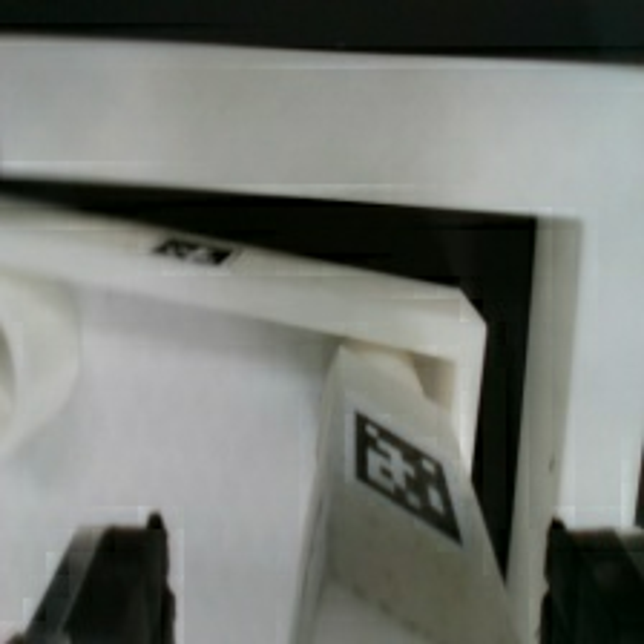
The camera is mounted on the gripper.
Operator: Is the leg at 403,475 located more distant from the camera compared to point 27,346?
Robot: no
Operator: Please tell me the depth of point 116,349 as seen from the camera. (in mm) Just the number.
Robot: 154
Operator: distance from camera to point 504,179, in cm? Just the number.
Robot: 11.5
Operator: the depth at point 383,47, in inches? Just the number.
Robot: 5.5
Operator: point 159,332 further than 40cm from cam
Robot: no
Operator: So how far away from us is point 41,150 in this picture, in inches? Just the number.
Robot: 4.8
